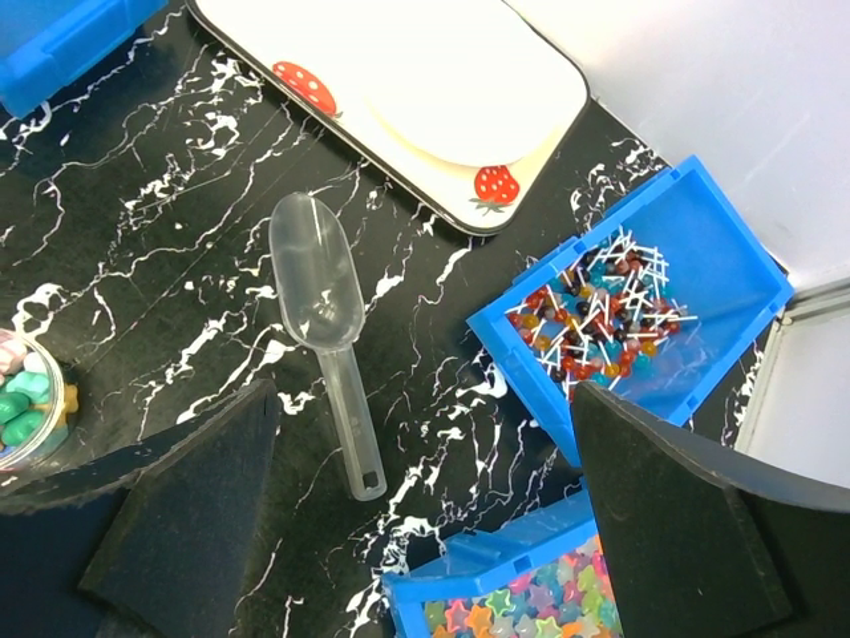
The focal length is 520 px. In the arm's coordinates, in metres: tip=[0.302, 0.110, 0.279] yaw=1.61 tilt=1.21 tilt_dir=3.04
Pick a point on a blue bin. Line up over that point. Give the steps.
Blue bin: pixel (55, 40)
Spot straight below the gripper: (308, 457)
Gap right in the image ~ -0.194 m
Gap up in the image ~ 0.266 m
Image right, in the arm's axes = (cos(yaw), sin(yaw)) = (cos(1.61), sin(1.61)) = (-0.039, 0.999)
Image up, in the arm's axes = (-sin(yaw), cos(yaw)) = (-0.999, -0.039)
Move = gap right * image right + gap up * image up = -0.194 * (-0.039, 0.999) + 0.266 * (-0.999, -0.039) = (-0.258, -0.204) m
Goal = tip + move = (0.302, 0.110) + (-0.258, -0.204) = (0.044, -0.094) m
Distance to move = sqrt((-0.258)**2 + (-0.204)**2) = 0.329 m
Already lined up (within 0.02 m)? 0.329 >= 0.02, so no
